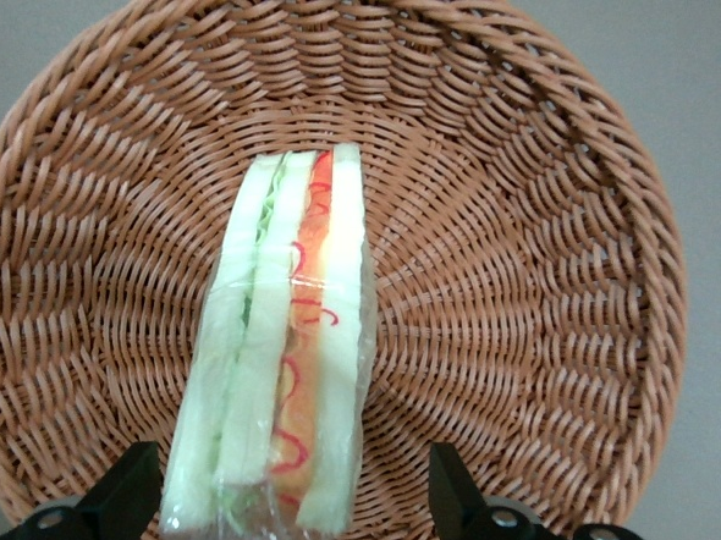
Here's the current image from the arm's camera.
Which side of the image, left or right, is farther from the basket seen at (x=526, y=244)?
1. left 2. right
1
If you stood in front of the camera looking at it, would the basket seen at (x=526, y=244) be on your right?
1. no 2. yes
1
